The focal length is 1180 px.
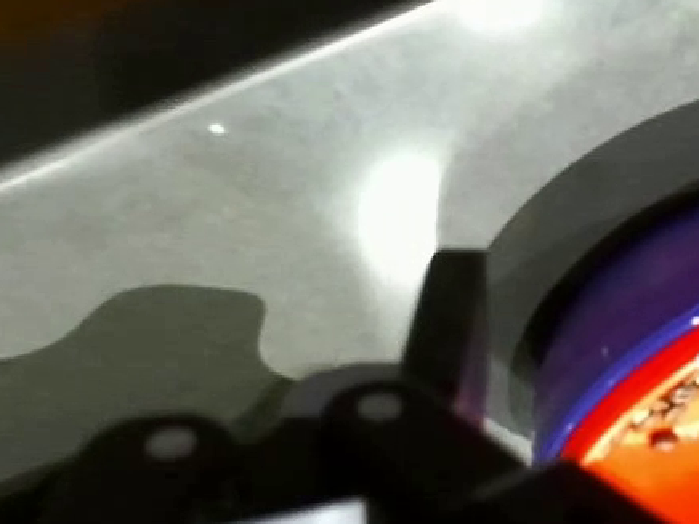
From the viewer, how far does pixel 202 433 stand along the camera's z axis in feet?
0.38

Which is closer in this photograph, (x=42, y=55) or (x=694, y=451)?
(x=42, y=55)

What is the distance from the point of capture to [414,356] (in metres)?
0.13

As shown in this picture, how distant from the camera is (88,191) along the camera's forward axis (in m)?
0.25

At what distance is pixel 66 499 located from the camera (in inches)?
4.25

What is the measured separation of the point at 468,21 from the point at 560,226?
0.236ft

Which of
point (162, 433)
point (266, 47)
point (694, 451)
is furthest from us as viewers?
point (694, 451)

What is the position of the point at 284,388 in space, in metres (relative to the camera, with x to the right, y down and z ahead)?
(-0.015, 0.032, 0.312)

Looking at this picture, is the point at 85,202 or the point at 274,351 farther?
the point at 274,351

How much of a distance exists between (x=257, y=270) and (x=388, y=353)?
0.05 metres

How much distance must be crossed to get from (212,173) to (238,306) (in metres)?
0.04

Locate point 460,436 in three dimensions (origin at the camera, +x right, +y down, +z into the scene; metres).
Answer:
(0.011, 0.016, 0.113)

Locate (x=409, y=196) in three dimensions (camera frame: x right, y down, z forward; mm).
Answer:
(14, -15, 272)

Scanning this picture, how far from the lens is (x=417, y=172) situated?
0.877ft

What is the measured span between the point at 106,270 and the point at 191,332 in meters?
0.03

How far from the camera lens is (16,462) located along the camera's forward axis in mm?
310

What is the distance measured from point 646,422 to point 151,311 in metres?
0.15

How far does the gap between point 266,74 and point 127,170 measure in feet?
0.11

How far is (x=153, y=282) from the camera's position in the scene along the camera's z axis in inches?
10.83

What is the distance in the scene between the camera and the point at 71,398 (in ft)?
0.97

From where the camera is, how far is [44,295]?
27.1 centimetres

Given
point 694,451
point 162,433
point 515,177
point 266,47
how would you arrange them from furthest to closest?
point 694,451
point 515,177
point 266,47
point 162,433

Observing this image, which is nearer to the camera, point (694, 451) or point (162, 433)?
point (162, 433)
